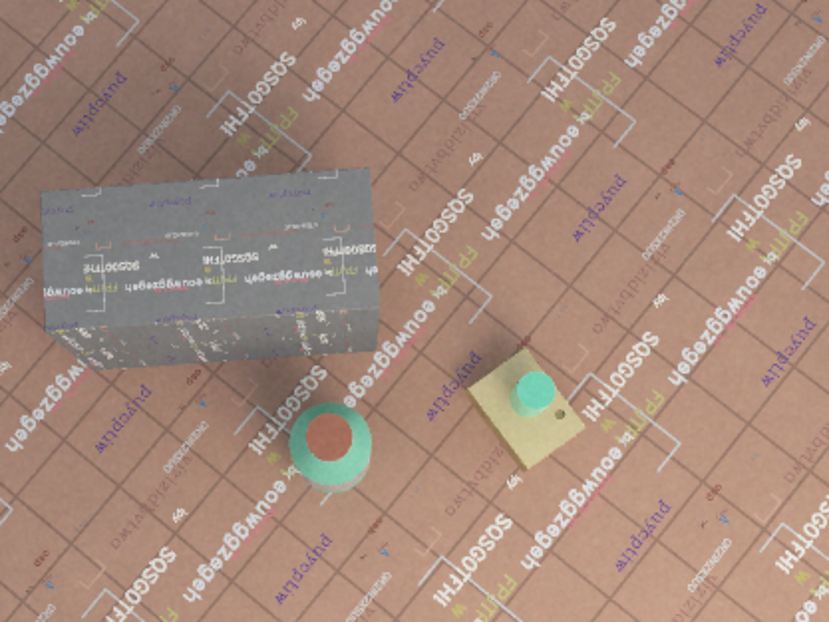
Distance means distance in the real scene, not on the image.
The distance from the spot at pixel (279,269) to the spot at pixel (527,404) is 19.7 cm.
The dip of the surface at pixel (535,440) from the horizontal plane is 0 degrees.
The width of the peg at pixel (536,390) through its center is 2.6 cm.
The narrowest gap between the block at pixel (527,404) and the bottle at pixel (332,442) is 7.9 cm.
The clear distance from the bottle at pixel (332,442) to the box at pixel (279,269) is 4.8 cm.
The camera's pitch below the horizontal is 77 degrees.
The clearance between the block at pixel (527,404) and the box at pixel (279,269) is 7.2 cm.
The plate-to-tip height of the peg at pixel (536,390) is 4.3 cm.
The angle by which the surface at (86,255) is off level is 0 degrees.
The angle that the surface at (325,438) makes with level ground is 0 degrees.
